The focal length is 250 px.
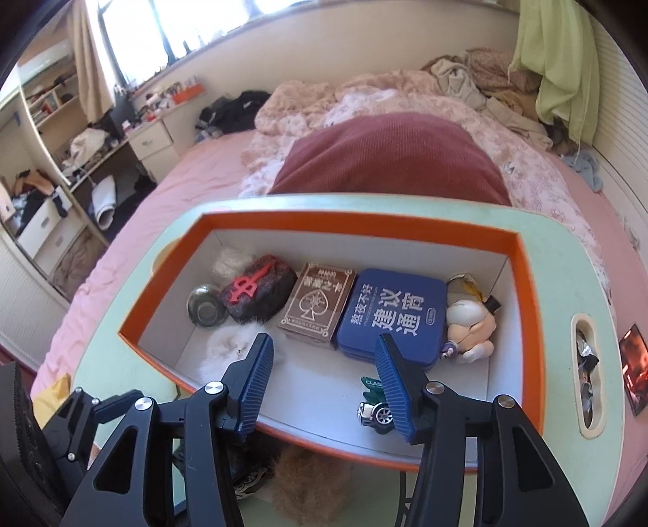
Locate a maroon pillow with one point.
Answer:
[389,158]

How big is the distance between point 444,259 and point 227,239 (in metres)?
0.17

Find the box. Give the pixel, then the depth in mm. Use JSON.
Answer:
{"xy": [365, 225], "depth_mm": 152}

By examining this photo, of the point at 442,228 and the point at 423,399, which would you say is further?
the point at 442,228

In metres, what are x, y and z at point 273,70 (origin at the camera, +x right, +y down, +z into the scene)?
(-0.236, -0.973, 0.866)

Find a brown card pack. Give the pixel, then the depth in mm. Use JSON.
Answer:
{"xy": [320, 304], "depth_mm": 163}

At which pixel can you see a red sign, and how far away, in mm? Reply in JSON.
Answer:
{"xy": [243, 286], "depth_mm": 178}

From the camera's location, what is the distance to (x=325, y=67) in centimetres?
84.7

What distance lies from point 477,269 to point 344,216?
95 millimetres

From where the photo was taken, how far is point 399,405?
71 millimetres

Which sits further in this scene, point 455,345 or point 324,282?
point 324,282

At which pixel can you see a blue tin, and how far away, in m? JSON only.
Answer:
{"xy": [389, 316], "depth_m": 0.142}

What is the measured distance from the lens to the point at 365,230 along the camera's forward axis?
15.5 cm

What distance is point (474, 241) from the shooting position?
13.0 centimetres

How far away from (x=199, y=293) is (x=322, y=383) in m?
0.12

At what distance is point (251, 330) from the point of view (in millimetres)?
169

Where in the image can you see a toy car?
(375, 412)

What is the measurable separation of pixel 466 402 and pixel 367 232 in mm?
116

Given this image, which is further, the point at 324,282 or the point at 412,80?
the point at 412,80

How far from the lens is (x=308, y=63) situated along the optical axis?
0.84 m

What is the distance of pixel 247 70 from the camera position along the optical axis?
86.7 centimetres

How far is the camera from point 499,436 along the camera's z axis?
0.04 meters

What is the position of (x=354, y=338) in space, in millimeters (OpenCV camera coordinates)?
(18, 36, 139)
